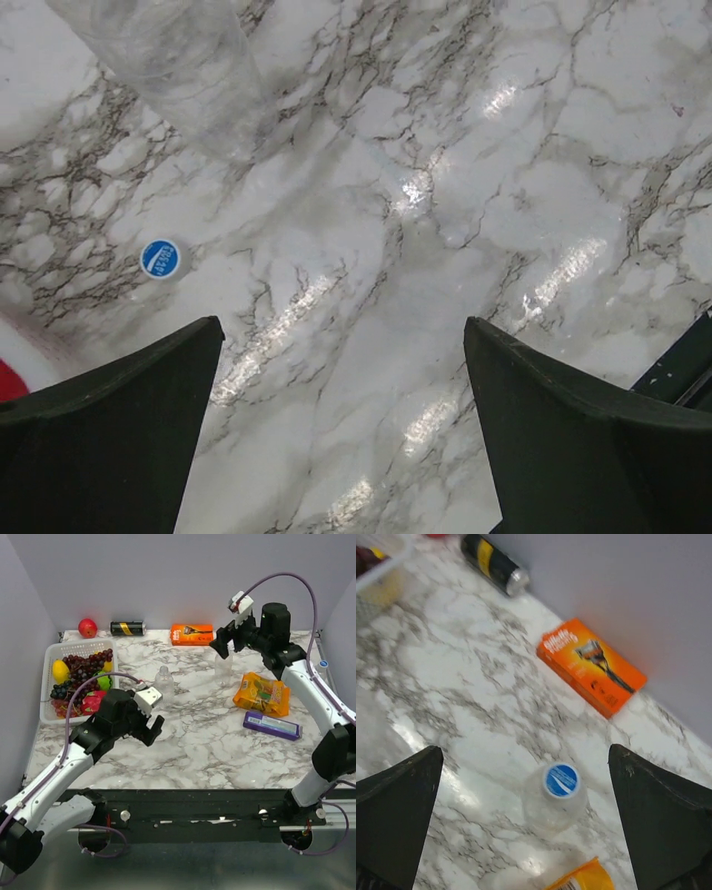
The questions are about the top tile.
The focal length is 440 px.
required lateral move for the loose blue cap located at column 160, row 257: left
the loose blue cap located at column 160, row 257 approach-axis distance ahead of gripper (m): 0.11
